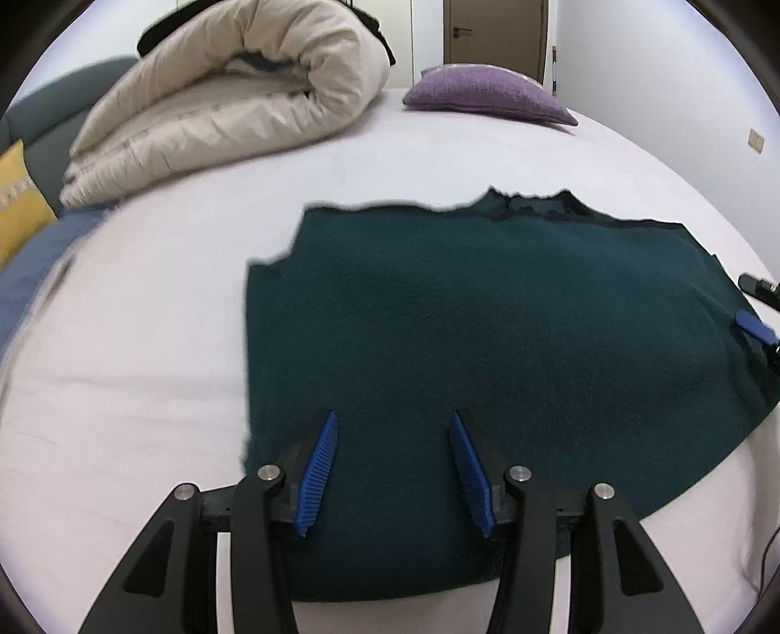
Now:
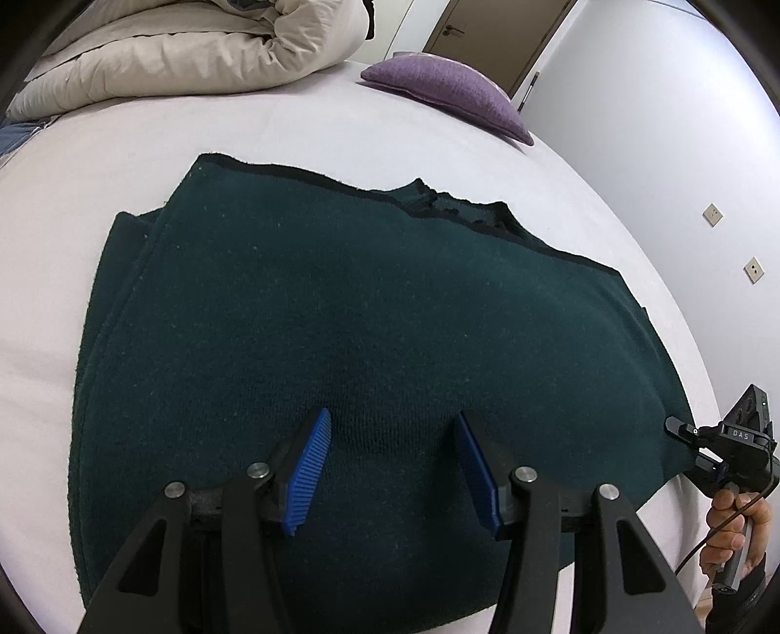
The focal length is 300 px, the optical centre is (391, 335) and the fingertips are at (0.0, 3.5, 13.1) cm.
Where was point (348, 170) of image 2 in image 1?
[429, 191]
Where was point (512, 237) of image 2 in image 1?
[581, 218]
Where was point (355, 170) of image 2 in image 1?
[433, 189]
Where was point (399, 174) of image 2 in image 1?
[470, 184]
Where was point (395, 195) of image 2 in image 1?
[478, 206]
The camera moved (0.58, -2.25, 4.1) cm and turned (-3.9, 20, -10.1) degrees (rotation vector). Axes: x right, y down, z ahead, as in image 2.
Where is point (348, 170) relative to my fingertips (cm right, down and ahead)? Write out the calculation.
Same point in image 1: (429, 191)
Lens distortion: too large to triangulate
Depth ≈ 24.0 cm
Right of the camera ≈ -3.8 cm
Down from the camera ≈ -14.9 cm
From the fingertips = (right, down, depth) − fingertips = (-3.8, -14.9, 24.0) − (0.0, 3.5, 13.1) = (-3.8, -18.4, 10.9) cm
If I closed now, would that point be between the fingertips? no
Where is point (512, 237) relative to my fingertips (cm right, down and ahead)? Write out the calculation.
Same point in image 1: (581, 218)
Lens distortion: too large to triangulate
Depth ≈ 23.0 cm
Right of the camera ≈ 10.2 cm
Down from the camera ≈ -8.3 cm
From the fingertips = (right, down, depth) − fingertips = (10.2, -8.3, 23.0) − (0.0, 3.5, 13.1) = (10.2, -11.8, 9.9) cm
If I closed now, would that point be between the fingertips? no
